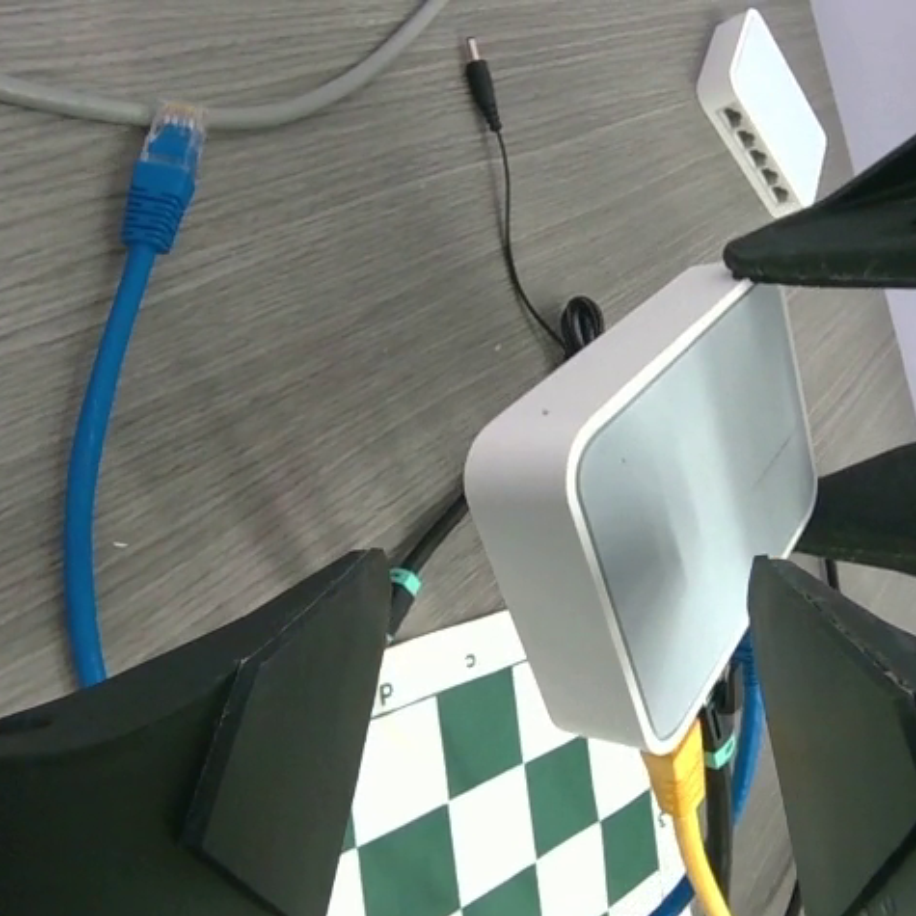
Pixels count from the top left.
**hey which is nearer the gripper tips, the thin black plug @ (x=481, y=85) or the yellow plug @ (x=685, y=795)?**
Pretty sure it's the yellow plug.

